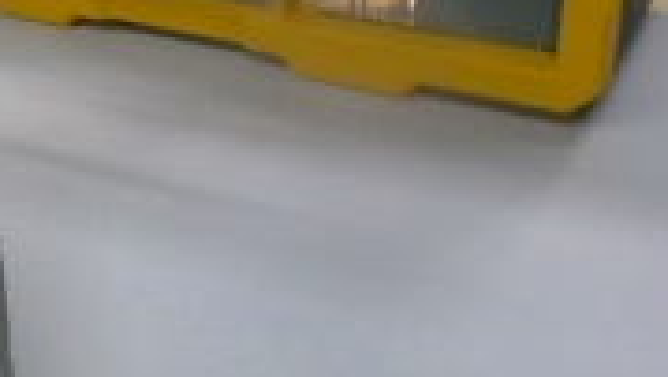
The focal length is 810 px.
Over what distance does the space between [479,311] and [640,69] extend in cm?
16.4

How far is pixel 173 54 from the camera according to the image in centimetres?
38.2

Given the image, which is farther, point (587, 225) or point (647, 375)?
point (587, 225)

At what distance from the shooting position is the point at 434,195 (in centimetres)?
27.9

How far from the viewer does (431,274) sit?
247mm

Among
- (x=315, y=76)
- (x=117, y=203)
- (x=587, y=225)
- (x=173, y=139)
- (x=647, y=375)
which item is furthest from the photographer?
(x=315, y=76)

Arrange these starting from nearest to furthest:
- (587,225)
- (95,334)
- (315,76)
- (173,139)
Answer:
1. (95,334)
2. (587,225)
3. (173,139)
4. (315,76)

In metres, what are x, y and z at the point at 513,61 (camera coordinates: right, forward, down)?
(0.066, 0.302, -0.047)

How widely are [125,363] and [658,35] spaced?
0.901ft

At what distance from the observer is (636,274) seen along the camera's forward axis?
9.48 inches

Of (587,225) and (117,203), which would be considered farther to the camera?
(117,203)

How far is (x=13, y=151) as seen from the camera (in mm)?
320

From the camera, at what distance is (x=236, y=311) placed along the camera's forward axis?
238mm

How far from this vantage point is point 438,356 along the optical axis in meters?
0.220

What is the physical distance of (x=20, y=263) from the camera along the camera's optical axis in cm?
26.2

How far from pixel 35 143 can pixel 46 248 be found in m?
0.072

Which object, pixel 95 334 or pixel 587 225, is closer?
pixel 95 334

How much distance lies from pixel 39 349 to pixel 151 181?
8.5cm

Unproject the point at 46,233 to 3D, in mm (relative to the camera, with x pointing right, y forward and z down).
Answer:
(-98, 274, 15)

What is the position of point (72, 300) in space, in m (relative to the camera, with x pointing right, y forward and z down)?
(-0.080, 0.245, 0.034)

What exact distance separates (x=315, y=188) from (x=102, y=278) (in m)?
0.080

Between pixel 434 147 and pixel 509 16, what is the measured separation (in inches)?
2.27

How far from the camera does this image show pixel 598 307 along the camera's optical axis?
23.1 cm
